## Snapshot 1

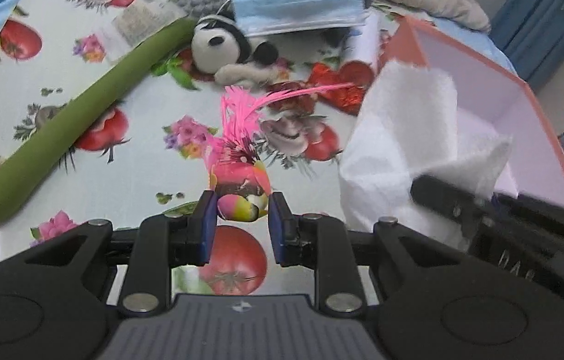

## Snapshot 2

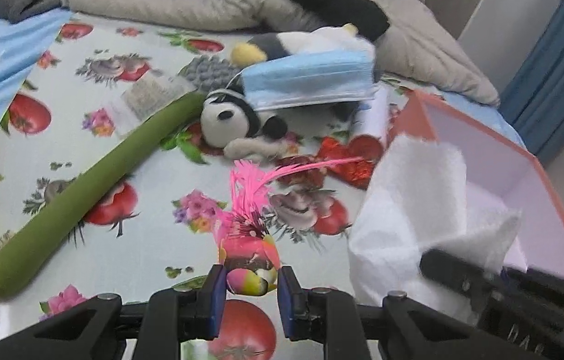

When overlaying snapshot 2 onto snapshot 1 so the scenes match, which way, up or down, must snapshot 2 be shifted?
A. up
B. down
A.
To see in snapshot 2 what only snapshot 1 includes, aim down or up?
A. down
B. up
A.
